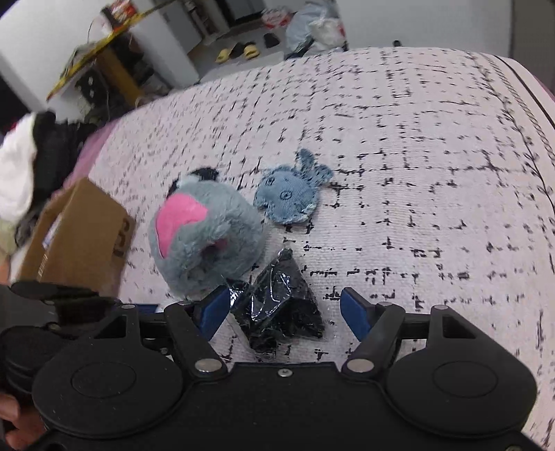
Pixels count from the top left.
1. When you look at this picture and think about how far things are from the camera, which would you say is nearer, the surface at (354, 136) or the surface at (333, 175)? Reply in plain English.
The surface at (333, 175), I think.
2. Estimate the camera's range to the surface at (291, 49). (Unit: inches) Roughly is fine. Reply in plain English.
I'd say 51 in.
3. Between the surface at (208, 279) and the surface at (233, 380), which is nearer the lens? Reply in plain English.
That's the surface at (233, 380).
